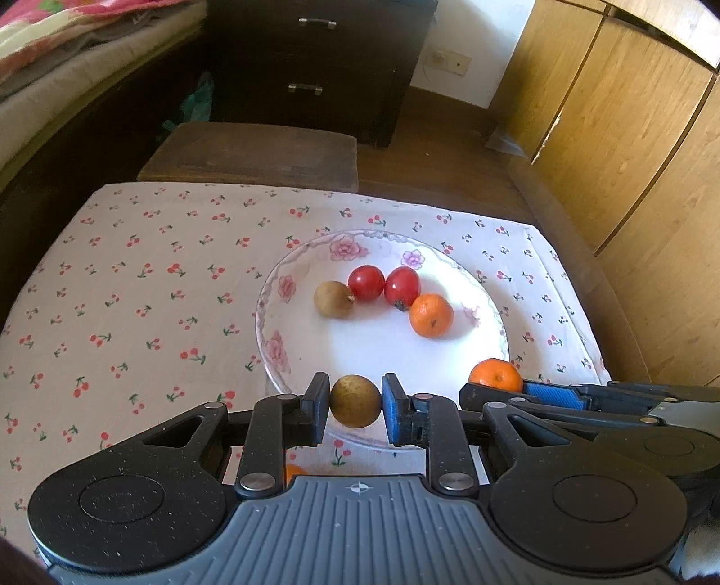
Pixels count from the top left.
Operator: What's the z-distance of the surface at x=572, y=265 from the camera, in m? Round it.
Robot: 0.78 m or so.
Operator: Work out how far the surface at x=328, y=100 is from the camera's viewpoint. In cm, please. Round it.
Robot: Around 81 cm.
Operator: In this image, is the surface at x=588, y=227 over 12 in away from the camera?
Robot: yes
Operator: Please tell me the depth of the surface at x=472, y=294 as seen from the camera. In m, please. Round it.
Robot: Looks like 0.28 m.
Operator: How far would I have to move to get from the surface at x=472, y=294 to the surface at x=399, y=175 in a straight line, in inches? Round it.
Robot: 28 in
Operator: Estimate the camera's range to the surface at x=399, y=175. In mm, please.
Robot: About 889 mm.
